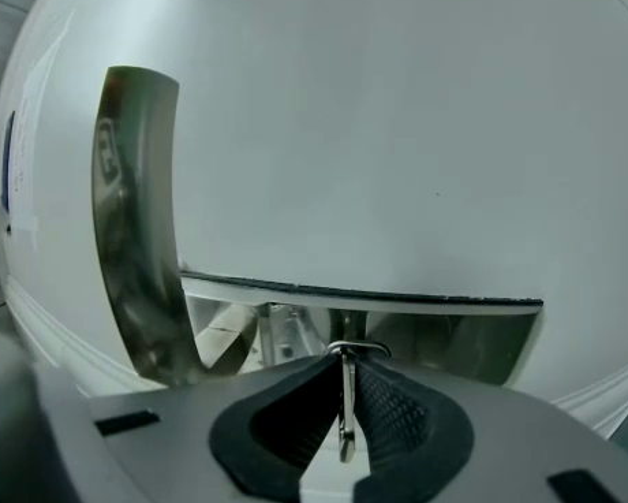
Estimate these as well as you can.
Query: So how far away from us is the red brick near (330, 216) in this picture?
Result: I can't answer that: there isn't a red brick in the photo.
Query: Locate a key with one point.
Result: (346, 406)
Query: Give an estimate of the distance between point (519, 167) and point (537, 239).
Result: 1.9 inches
